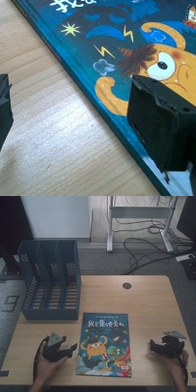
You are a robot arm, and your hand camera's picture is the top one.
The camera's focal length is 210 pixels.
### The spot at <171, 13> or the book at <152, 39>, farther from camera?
The spot at <171, 13> is more distant.

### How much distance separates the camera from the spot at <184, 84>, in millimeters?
178 mm or so.

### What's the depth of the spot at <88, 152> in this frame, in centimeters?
About 13.4 cm.

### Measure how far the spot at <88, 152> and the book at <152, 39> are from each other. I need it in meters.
Close to 0.121 m.

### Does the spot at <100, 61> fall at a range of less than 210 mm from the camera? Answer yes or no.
yes

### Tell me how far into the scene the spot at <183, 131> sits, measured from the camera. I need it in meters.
0.082 m from the camera.

